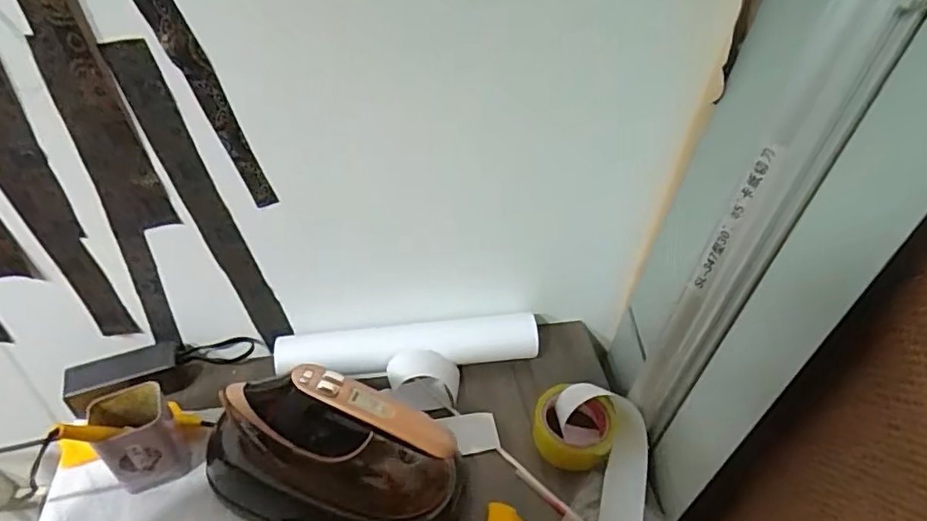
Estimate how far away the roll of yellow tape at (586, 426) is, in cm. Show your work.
Edge pixels: (572, 385), (572, 471)
Actual span ≈ 10.8 cm
Apparent span = 471 - 385 = 86 px
Focal length ≈ 580 px
Depth = focal length × actual span / apparent span = 580 × 10.8 / 86 = 72.8 cm
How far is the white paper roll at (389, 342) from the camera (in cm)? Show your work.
Edge pixels: (273, 362), (538, 335)
Actual span ≈ 36.9 cm
Apparent span = √((538 - 273)² + (362 - 335)²) = 266 px
Depth = focal length × actual span / apparent span = 580 × 36.9 / 266 = 80.5 cm
